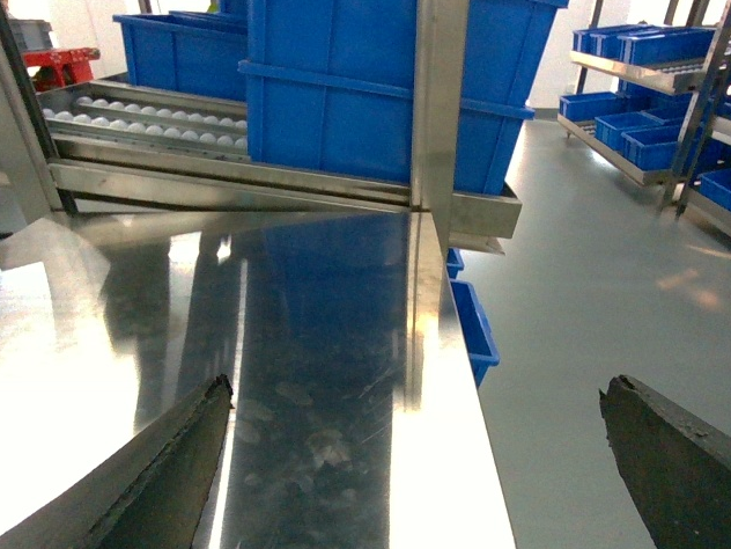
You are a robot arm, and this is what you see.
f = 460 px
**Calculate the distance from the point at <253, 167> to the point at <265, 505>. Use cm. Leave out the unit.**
59.0

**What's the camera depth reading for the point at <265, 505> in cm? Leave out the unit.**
29.9

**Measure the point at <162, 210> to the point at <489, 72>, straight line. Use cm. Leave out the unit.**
57.6

